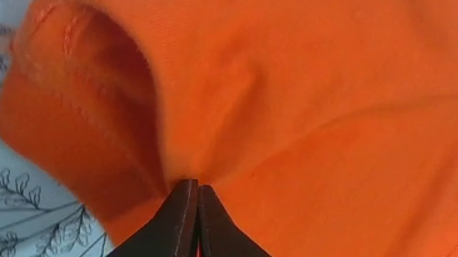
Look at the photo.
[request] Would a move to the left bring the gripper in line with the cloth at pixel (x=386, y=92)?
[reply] No
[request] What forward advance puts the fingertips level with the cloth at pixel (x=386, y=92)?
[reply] 48 millimeters
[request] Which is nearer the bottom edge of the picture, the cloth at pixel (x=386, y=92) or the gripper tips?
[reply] The gripper tips
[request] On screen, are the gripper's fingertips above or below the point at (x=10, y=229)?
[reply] Above
